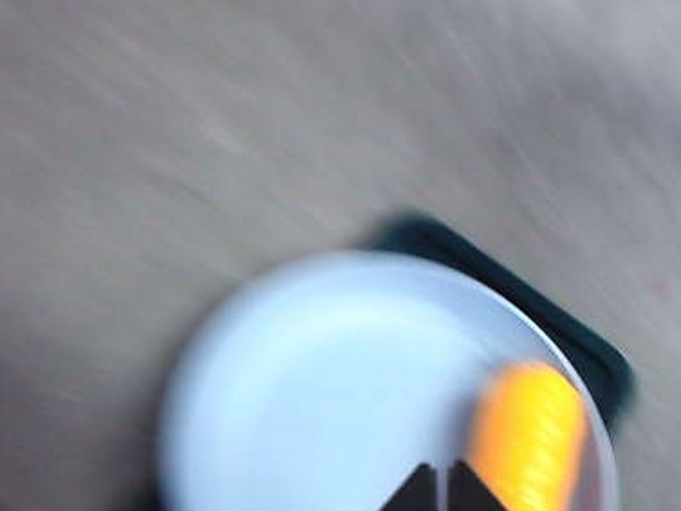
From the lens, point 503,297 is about 451 millimetres away.
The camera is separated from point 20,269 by 421 millimetres.
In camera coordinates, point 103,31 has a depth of 508 millimetres.
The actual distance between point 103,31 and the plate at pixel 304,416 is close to 264 millimetres.
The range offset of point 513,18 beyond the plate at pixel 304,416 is 178 millimetres.
